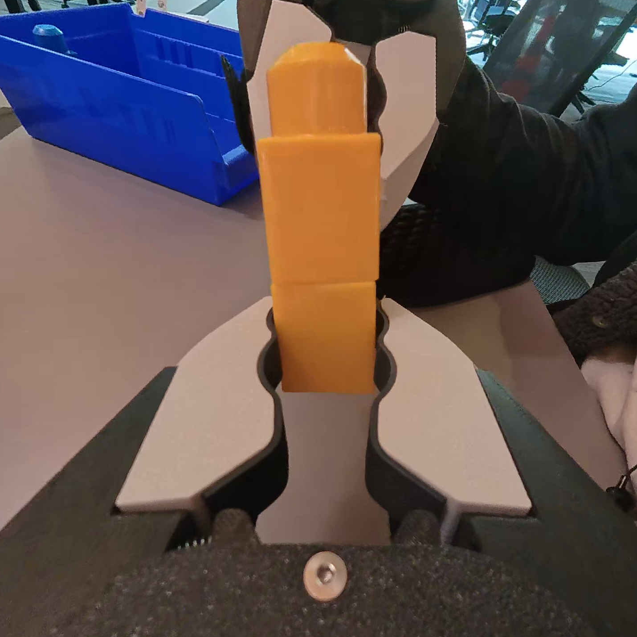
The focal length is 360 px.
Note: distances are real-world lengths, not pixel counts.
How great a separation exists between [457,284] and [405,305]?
0.049m

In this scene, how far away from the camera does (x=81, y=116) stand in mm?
367

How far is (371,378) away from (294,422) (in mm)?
115

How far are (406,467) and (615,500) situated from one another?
0.213 meters

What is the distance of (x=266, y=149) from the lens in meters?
0.086

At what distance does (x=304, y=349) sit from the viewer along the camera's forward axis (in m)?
0.113

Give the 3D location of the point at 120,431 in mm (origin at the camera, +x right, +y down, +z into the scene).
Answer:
(-40, 23, 75)

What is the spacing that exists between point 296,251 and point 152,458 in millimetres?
58

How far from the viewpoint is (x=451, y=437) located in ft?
0.238

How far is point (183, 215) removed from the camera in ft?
1.175

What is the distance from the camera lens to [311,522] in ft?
0.600

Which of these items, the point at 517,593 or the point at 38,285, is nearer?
the point at 517,593

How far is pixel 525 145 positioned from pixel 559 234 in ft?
0.301

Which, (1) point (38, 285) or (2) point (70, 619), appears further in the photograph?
(1) point (38, 285)

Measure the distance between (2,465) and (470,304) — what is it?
329mm

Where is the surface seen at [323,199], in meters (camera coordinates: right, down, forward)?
(0.001, -0.029, 0.090)

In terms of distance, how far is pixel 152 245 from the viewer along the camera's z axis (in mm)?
323

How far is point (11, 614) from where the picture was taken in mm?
48

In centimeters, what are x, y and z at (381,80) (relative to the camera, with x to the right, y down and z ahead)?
(2.6, -9.5, 14.6)

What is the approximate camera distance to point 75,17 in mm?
435
